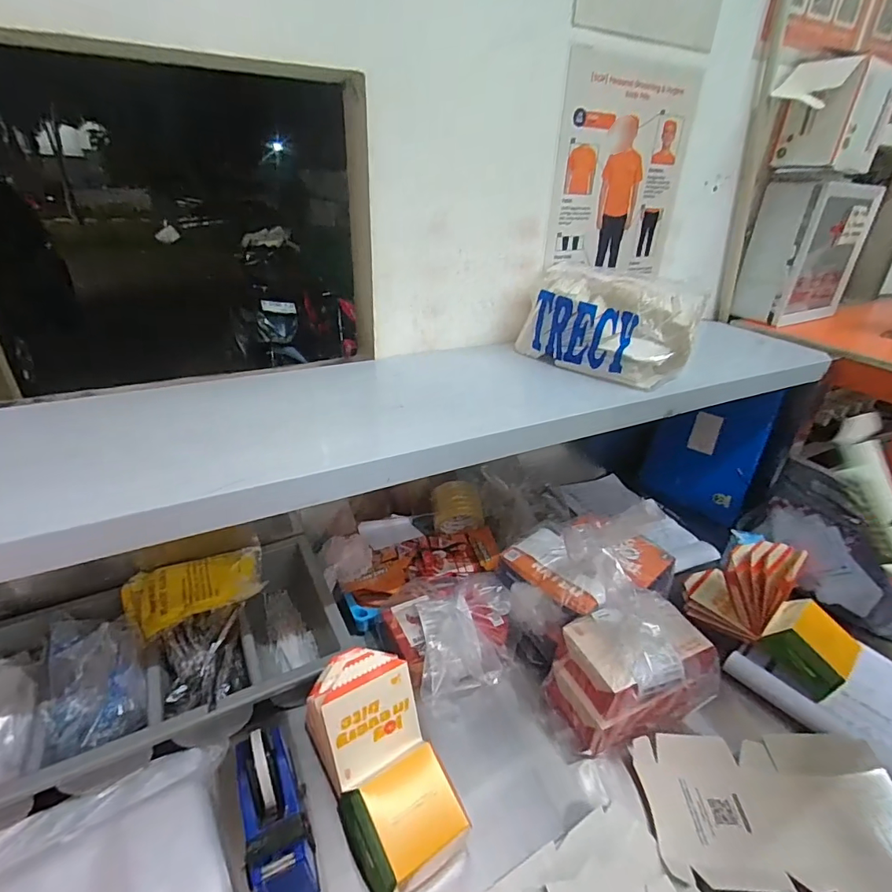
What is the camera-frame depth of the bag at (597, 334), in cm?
77.8
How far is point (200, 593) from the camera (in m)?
0.733
